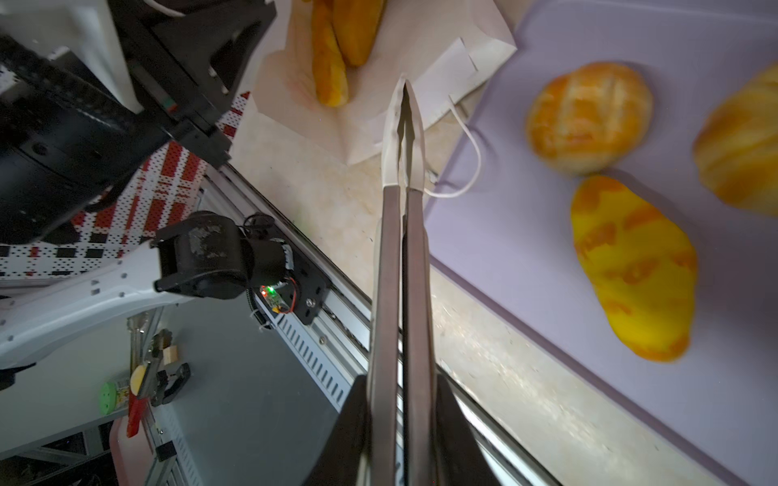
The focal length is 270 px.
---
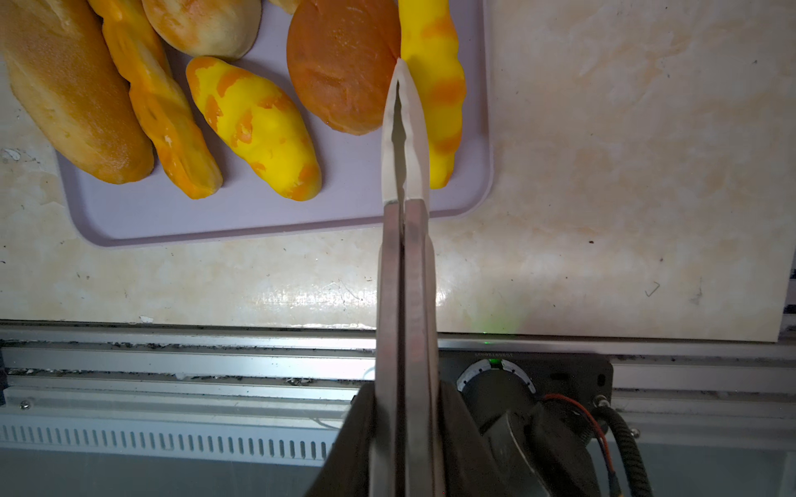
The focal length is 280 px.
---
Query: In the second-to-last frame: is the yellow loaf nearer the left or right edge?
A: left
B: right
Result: B
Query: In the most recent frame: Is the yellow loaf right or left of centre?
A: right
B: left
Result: B
